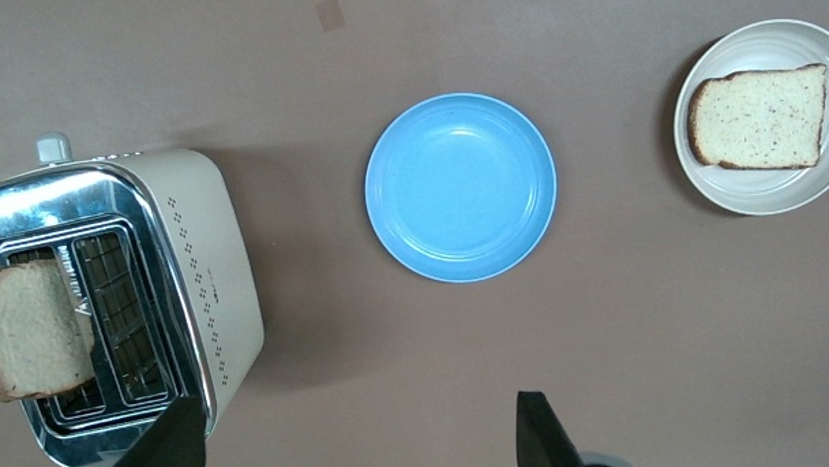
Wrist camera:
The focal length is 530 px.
claw tip to the toaster at pixel (122, 307) distance:
34 cm.
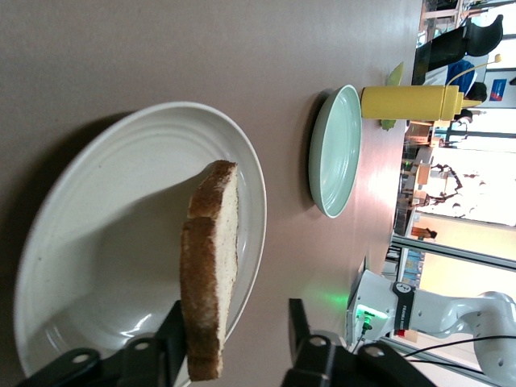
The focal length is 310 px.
claw tip to the bread at pixel (211, 258) distance:
5 cm.
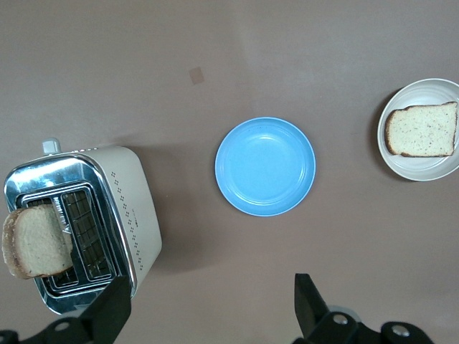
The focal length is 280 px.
claw tip to the blue plate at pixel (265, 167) distance:
42 cm.
